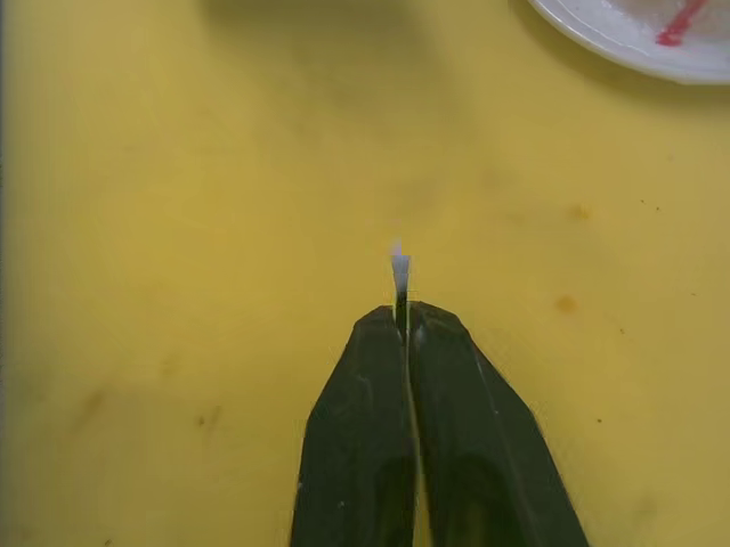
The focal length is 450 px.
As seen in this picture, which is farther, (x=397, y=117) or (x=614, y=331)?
(x=397, y=117)

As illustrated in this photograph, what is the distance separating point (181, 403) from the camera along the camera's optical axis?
11.1cm

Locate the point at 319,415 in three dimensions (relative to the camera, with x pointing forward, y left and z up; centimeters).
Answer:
(7.0, 0.7, -2.2)

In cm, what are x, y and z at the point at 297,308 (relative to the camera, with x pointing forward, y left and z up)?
(12.0, 1.7, -0.9)

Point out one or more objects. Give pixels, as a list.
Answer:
- match (399, 271)

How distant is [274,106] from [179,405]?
0.311ft

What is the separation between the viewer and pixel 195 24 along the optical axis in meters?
0.157

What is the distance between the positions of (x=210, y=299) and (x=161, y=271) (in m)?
0.016

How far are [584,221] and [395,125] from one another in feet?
0.215

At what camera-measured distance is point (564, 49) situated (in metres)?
0.159

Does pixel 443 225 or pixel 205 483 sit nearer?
pixel 205 483

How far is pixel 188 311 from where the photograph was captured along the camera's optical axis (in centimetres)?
11.9

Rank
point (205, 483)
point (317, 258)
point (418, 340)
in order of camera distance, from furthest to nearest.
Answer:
point (317, 258) > point (205, 483) > point (418, 340)

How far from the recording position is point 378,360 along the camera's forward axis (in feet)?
0.247

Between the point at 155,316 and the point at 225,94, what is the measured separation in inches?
3.00

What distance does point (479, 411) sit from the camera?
67 millimetres

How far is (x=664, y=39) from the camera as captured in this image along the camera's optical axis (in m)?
0.142

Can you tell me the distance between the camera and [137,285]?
12.1 centimetres
